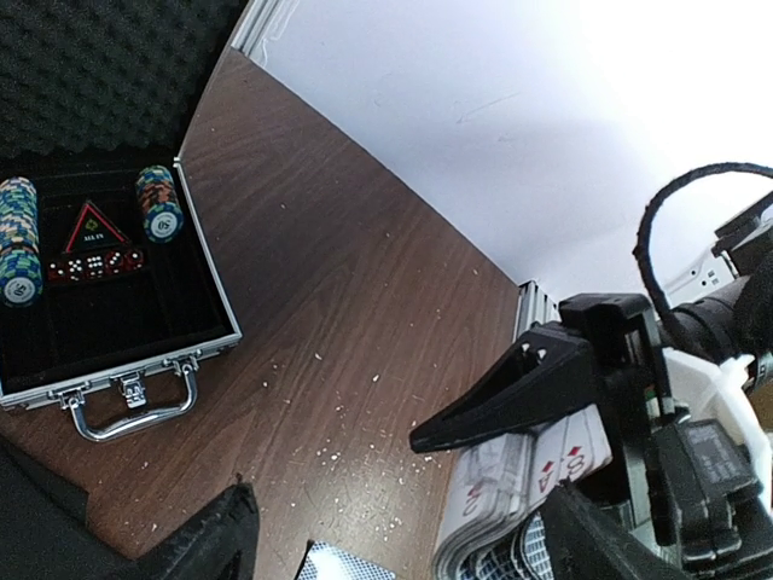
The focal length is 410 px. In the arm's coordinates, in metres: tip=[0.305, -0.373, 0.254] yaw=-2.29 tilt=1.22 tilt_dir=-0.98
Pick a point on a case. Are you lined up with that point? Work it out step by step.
Case: at (103, 79)
Going straight down, the gripper lands at: (219, 543)
Error right in the picture ≈ -0.223 m
Error up in the picture ≈ 0.265 m
Picture right, in the arm's axes = (cos(yaw), sin(yaw)) = (cos(-2.29), sin(-2.29)) = (-0.659, -0.752)
Picture up, in the arm's axes = (-sin(yaw), cos(yaw)) = (0.752, -0.659)
Move = error right × picture right + error up × picture up = -0.223 × (-0.659, -0.752) + 0.265 × (0.752, -0.659) = (0.346, -0.007) m
Goal = tip + move = (0.305, -0.373) + (0.346, -0.007) = (0.651, -0.380) m
Length of the move = √(0.346² + (-0.007)²) = 0.346 m
Lined up (within 0.02 m)? 0.346 ≥ 0.02, so no
